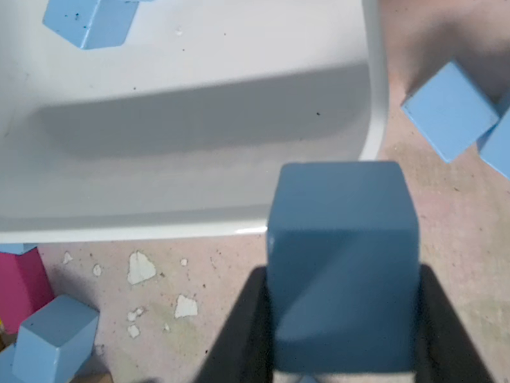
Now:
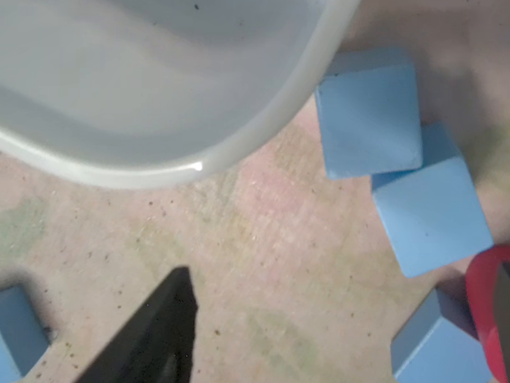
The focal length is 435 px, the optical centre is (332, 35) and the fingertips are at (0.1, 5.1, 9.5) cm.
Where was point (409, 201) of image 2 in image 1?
[507, 147]
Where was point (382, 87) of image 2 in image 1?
[443, 85]
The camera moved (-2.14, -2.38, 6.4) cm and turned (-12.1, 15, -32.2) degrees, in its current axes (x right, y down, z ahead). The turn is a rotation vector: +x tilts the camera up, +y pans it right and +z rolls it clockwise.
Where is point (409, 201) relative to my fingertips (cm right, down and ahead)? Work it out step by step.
Same point in image 1: (507, 147)
Lens distortion: small
Without the rotation = (507, 147) rotated by (12.1, -15, 32.2) degrees = (332, 92)
Shift in y = 92 − 201 = -109 px
Pixels from centre = 92 − 35 = 57 px
Depth = (focal length × move down − pixels from centre × move ahead) ÷ shift = (435 × (-2.38) − 57 × 6.4) ÷ (-109) = (-1035.3 − 364.8) ÷ (-109) = -1400.1 ÷ (-109) = 12.8 cm
Right of the camera ≈ 2.2 cm
Down from the camera ≈ 4.6 cm
From the fingertips = (right, down, depth) − fingertips = (2.2, 4.6, 12.8) − (0.1, 5.1, 9.5) = (2.1, -0.5, 3.3) cm
Between the fingers? no
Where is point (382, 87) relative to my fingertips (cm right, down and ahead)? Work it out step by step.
Same point in image 1: (443, 85)
Lens distortion: small
Without the rotation = (443, 85) rotated by (12.1, -15, 32.2) degrees = (315, 16)
Shift in y = 16 − 87 = -71 px
Pixels from centre = 16 − 35 = -19 px
Depth = (focal length × move down − pixels from centre × move ahead) ÷ shift = (435 × (-2.38) − (-19) × 6.4) ÷ (-71) = (-1035.3 − (-121.6)) ÷ (-71) = -913.7 ÷ (-71) = 12.9 cm
Right of the camera = (x − centre x) × depth ÷ focal length = (382 − 332) × 12.9 ÷ 435 = 1.5 cm
Down from the camera = (y − centre y) × depth ÷ focal length = (87 − 35) × 12.9 ÷ 435 = 1.5 cm
From the fingertips = (right, down, depth) − fingertips = (1.5, 1.5, 12.9) − (0.1, 5.1, 9.5) = (1.4, -3.6, 3.4) cm
Between the fingers? no
